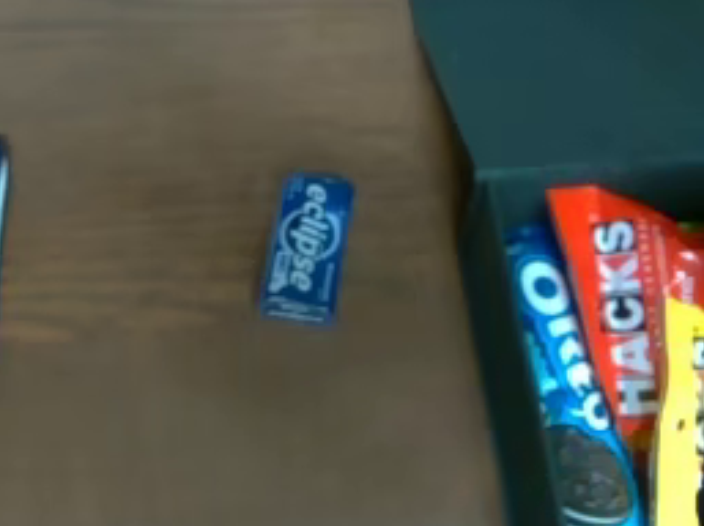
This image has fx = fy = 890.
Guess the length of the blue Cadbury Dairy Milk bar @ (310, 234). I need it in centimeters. It comes to about 7.9 centimeters.
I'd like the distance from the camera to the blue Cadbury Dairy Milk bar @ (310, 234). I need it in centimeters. Close to 46.7 centimeters.
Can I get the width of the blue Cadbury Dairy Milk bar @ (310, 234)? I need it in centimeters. Roughly 3.8 centimeters.
